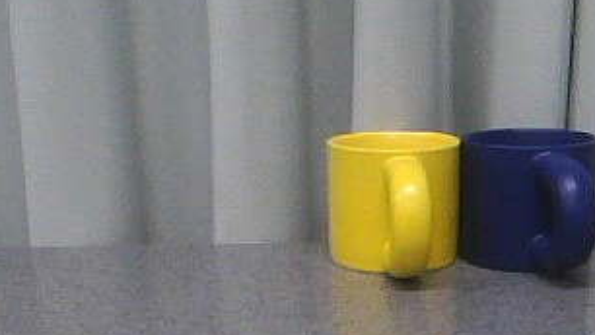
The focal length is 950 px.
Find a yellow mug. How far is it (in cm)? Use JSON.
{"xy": [391, 180], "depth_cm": 57.2}
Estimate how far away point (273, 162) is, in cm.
68.2
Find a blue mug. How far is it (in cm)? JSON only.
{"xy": [529, 180], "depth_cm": 58.5}
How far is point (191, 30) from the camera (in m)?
0.671
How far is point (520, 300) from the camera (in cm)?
55.5
